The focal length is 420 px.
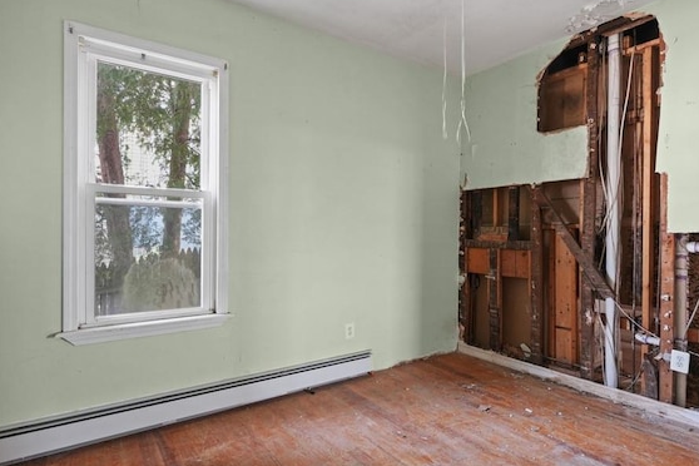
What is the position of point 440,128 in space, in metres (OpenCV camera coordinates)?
(0.83, -0.95, 3.82)

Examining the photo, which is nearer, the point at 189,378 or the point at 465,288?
the point at 189,378

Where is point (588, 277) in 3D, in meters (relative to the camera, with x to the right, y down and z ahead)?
(1.74, 0.33, 3.02)

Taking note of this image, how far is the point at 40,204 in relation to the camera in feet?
7.01

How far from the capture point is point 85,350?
2.23 meters

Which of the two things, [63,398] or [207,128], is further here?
[207,128]

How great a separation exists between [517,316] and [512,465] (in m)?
1.80

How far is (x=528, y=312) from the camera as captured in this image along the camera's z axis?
355cm

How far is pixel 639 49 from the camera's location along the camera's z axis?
9.24 feet

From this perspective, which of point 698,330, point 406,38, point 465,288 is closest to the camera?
point 698,330

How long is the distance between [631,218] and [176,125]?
3092 millimetres

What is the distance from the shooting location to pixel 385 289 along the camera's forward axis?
3.47 m

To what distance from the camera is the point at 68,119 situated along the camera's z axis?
219 cm

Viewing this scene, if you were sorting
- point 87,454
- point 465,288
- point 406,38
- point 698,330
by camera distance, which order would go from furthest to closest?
point 465,288
point 406,38
point 698,330
point 87,454

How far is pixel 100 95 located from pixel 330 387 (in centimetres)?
238

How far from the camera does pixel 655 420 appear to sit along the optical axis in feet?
8.28

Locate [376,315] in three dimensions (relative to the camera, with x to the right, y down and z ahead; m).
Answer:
(0.22, 0.68, 3.42)

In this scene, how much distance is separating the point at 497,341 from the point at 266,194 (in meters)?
2.41

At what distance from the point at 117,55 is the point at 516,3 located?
2438mm

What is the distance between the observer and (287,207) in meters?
2.94

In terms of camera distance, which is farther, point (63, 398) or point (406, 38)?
point (406, 38)

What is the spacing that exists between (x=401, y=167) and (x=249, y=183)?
1374 millimetres

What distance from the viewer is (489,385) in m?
3.11
